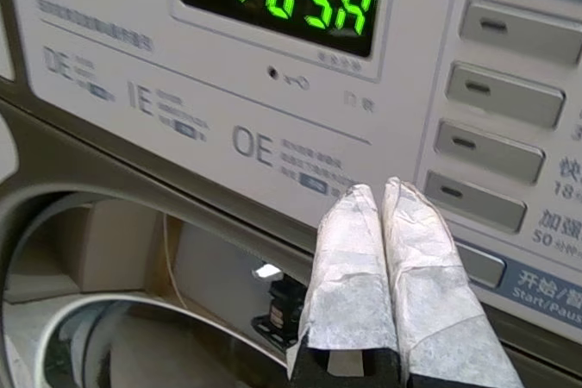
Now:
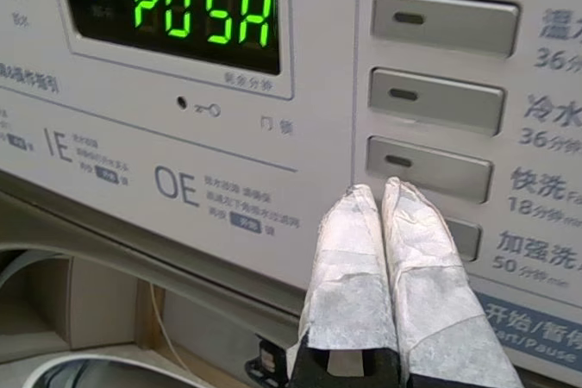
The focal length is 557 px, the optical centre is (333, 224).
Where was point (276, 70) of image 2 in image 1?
[367, 55]
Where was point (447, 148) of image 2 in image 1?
[509, 136]
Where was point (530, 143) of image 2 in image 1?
[580, 139]
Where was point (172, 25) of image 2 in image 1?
[275, 5]
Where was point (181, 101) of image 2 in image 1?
[272, 71]
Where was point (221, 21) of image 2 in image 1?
[320, 7]
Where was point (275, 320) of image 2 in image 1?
hidden
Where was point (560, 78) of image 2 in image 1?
out of view
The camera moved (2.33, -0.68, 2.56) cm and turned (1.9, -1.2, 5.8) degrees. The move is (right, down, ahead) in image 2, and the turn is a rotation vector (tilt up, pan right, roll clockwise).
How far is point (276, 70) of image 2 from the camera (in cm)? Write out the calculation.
In image 1: (367, 55)
Lens distortion: small
Without the rotation = (367, 55) rotated by (-1.9, 1.2, -5.8) degrees = (362, 72)
Disparity in x = 362 − 276 = 86 px
Pixels from centre = 362 − 333 = 29 px
Depth = (focal length × move right − pixels from centre × move ahead) / disparity = (557 × 2.33 − 29 × 2.56) / 86 = (1297.81 − 74.24) / 86 = 1223.57 / 86 = 14.2 cm
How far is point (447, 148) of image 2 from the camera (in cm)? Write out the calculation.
In image 1: (509, 136)
Lens distortion: small
Without the rotation = (509, 136) rotated by (-1.9, 1.2, -5.8) degrees = (512, 136)
Disparity in x = 512 − 447 = 65 px
Pixels from centre = 512 − 333 = 179 px
Depth = (focal length × move right − pixels from centre × move ahead) / disparity = (557 × 2.33 − 179 × 2.56) / 65 = (1297.81 − 458.24) / 65 = 839.57 / 65 = 12.9 cm
